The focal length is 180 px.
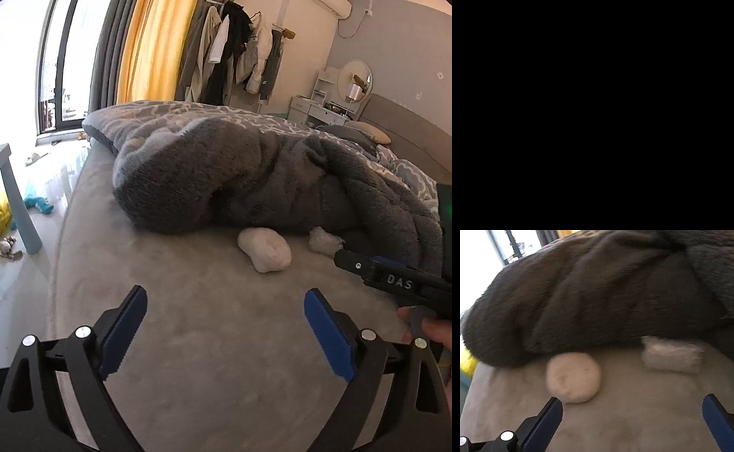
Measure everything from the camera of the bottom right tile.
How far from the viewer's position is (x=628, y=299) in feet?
0.625

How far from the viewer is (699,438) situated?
5.11 inches

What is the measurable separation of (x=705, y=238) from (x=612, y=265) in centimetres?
10.2

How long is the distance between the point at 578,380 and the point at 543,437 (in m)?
0.110

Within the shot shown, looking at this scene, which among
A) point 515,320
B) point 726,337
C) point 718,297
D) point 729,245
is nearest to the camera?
point 729,245

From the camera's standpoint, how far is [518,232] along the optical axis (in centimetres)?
178.1

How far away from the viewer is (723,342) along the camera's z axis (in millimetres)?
176

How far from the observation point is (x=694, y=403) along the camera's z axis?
0.522 feet

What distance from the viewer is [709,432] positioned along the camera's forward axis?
0.131 meters

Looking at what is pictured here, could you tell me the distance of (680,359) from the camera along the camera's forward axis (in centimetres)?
17.4

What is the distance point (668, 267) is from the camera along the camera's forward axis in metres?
0.184

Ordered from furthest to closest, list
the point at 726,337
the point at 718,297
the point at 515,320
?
the point at 515,320 → the point at 726,337 → the point at 718,297

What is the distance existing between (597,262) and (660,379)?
0.488ft

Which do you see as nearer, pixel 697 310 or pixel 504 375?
pixel 697 310

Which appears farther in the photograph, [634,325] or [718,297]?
[634,325]

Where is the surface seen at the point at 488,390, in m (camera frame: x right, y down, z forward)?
(-0.187, 0.079, 0.262)

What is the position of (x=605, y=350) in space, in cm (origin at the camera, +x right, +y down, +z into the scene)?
(1.2, 1.3, 24.7)

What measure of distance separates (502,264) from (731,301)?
7.972ft

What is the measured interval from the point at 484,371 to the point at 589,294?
26.9 centimetres

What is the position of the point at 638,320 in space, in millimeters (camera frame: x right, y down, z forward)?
(43, -22, 192)

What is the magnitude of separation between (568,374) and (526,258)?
173mm

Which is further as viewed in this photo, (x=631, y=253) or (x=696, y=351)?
(x=631, y=253)

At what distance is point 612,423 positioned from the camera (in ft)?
0.568
